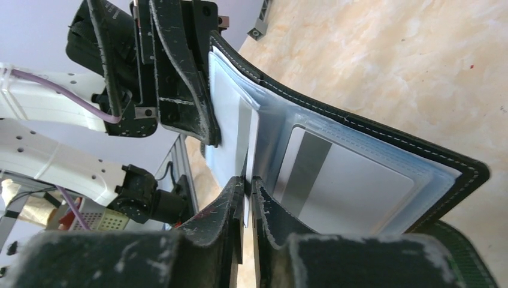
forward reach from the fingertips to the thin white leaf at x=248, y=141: 1.0 cm.
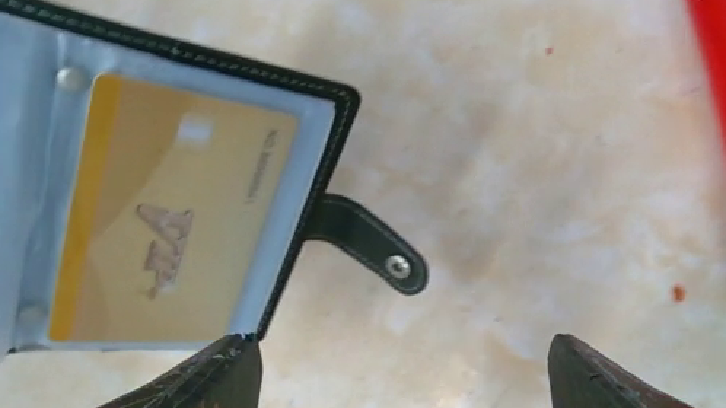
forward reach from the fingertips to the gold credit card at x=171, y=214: 4.3 cm.
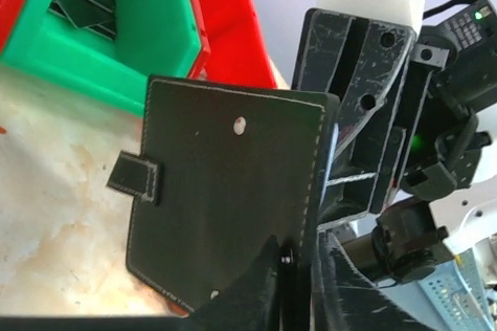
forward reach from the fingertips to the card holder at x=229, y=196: 1.3 cm.
